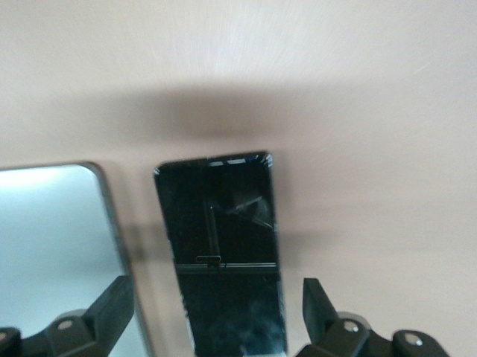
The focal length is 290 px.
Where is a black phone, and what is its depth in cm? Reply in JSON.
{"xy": [218, 206], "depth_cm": 16.9}
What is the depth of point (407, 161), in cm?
17.5
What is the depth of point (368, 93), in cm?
16.3
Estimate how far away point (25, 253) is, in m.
0.185
